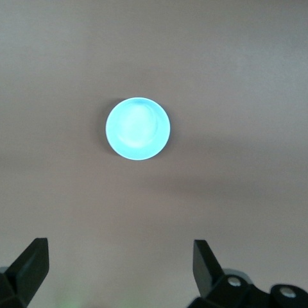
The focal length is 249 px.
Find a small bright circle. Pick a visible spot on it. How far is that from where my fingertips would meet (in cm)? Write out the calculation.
Where the fingertips would meet: pixel (123, 245), depth ≈ 16.4 cm
Small bright circle: pixel (137, 128), depth ≈ 50.7 cm
Forward = object depth - fingertip depth = 50.7 - 16.4 = 34.3 cm
Right of the fingertips ≈ 0.8 cm
Down from the fingertips ≈ -11.3 cm
Distance = √(forward² + right² + down²) = √(34.3² + 0.8² + (-11.3)²) = 36.1 cm
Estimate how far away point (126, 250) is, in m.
0.591
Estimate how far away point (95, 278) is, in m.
0.610
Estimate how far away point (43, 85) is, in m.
0.472
